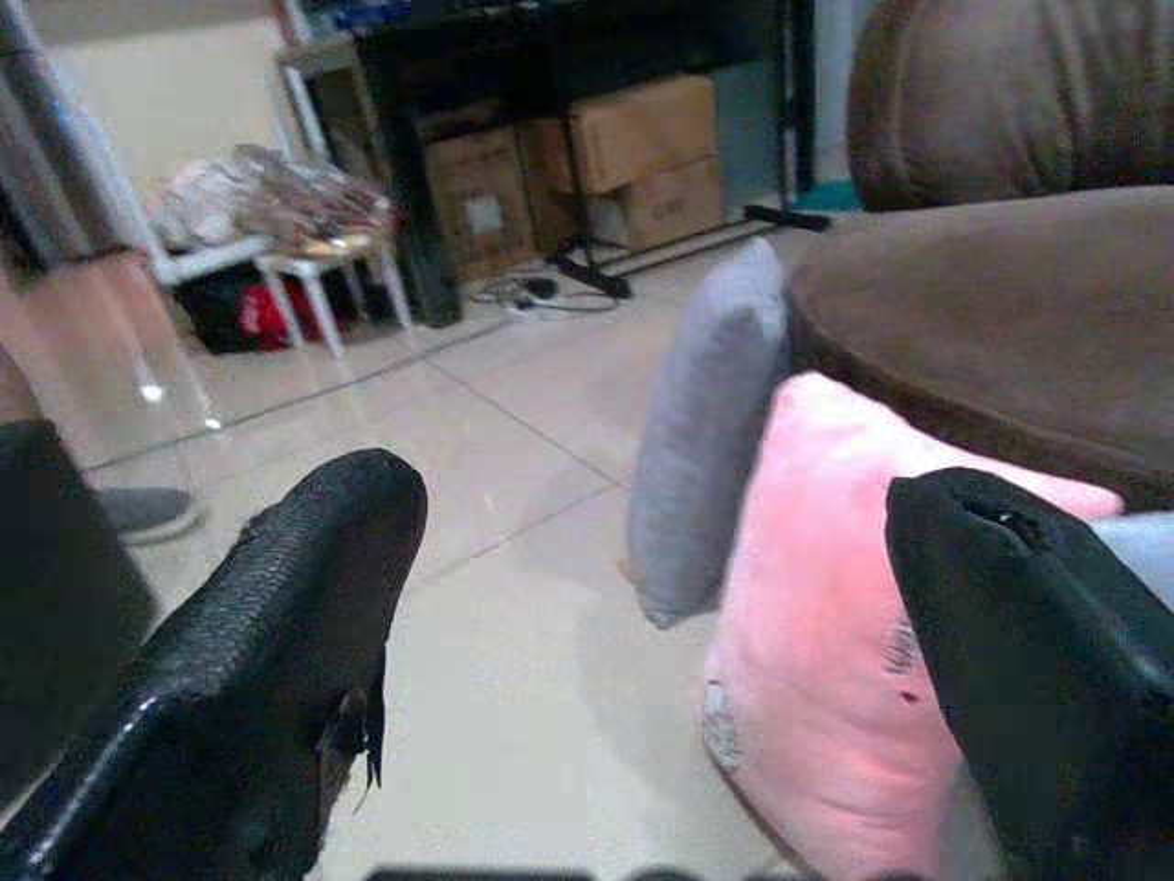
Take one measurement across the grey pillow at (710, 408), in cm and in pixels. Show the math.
Actual size ≈ 47.6 cm
Edge pixels: (650, 620), (759, 239)
Size in pixels = sqrt((759 - 650)^2 + (620 - 239)^2) = 396 px
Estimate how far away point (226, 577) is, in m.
0.067
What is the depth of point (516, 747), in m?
0.784
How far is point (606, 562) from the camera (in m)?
1.016
